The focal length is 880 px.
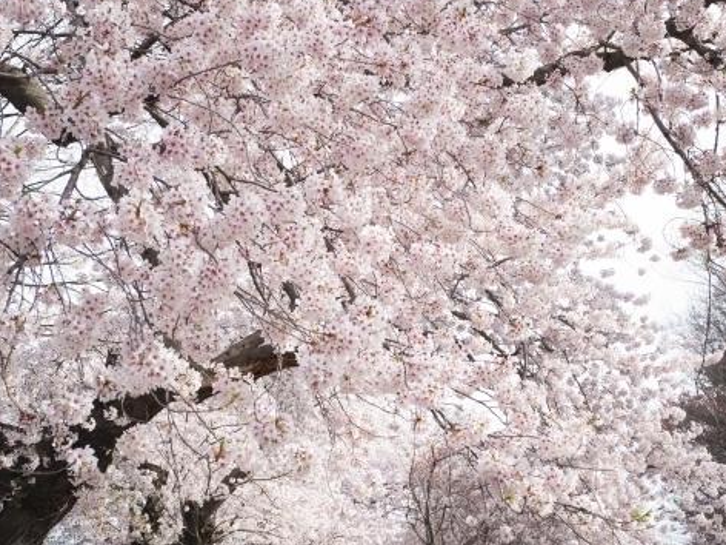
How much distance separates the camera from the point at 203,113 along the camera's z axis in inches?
213

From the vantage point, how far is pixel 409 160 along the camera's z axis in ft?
19.8

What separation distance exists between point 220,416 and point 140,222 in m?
9.35

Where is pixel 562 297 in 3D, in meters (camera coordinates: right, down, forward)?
(2.19, 0.28, 10.08)

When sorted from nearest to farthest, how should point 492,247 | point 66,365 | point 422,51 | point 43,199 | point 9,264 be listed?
point 43,199
point 9,264
point 422,51
point 492,247
point 66,365

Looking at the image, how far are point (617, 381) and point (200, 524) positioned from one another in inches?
281

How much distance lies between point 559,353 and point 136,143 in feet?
23.9

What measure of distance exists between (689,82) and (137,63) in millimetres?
5414

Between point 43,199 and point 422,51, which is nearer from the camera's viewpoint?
point 43,199

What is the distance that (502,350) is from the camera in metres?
8.67

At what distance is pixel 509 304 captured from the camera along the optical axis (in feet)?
25.2

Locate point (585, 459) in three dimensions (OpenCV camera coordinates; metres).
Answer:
(3.43, 2.92, 14.13)

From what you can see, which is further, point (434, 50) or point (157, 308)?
point (434, 50)

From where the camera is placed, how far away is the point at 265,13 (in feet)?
14.6

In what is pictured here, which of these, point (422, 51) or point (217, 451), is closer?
point (217, 451)

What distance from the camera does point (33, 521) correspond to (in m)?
6.50

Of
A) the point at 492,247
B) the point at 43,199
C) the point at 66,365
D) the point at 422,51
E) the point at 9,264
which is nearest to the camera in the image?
the point at 43,199

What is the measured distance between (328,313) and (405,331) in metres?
1.55

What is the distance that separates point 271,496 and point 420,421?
32.3ft

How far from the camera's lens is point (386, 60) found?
214 inches

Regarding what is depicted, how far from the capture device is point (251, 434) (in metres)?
6.83

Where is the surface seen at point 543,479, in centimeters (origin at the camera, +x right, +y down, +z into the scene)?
(137, 159, 691)

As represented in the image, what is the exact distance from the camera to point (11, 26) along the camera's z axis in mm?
3980
